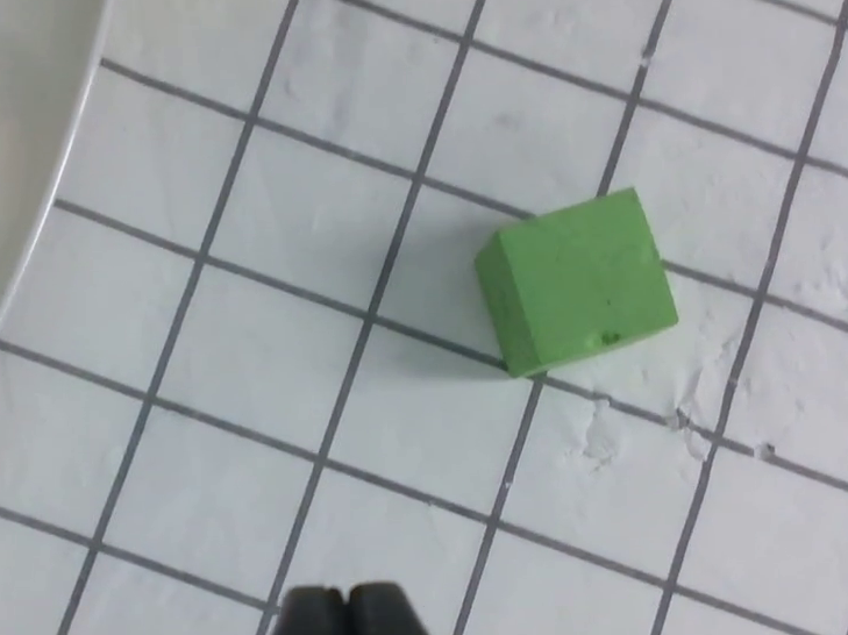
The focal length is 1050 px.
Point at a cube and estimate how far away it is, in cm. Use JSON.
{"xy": [578, 295], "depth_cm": 25.4}
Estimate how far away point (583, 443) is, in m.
0.286
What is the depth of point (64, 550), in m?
0.281
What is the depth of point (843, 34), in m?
0.301
